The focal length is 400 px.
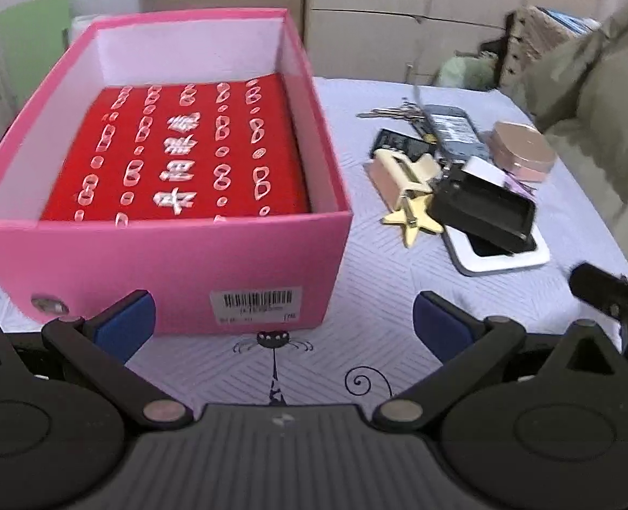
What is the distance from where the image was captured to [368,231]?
315 millimetres

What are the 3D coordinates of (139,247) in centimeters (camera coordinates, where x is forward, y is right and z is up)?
(16.7, -7.7, 0.2)

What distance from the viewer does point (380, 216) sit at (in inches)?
12.79

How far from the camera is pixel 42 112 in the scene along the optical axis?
0.23m

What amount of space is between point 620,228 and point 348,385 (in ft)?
1.15

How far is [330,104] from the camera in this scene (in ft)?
1.39

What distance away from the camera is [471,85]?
1.12m

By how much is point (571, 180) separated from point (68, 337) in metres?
0.48

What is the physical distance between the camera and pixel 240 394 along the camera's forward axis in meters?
0.23

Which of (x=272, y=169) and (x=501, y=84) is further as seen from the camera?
(x=501, y=84)

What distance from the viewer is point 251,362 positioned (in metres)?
0.24

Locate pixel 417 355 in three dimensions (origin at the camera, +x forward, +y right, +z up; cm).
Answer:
(25.3, 6.7, -6.6)

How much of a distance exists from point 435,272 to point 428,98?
0.26 metres

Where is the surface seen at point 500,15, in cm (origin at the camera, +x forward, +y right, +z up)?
(105.7, 63.5, 75.4)

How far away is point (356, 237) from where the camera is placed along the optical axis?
309mm

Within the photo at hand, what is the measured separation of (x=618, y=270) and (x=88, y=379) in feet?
1.35

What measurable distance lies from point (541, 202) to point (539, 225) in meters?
0.04

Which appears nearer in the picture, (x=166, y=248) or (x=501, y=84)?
(x=166, y=248)

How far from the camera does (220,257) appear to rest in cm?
18.0

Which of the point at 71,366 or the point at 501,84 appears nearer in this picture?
the point at 71,366

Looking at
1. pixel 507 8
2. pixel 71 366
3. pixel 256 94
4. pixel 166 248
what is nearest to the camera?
pixel 71 366

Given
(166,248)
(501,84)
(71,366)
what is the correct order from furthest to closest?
(501,84) → (166,248) → (71,366)

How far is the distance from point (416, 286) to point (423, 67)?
115.1 centimetres
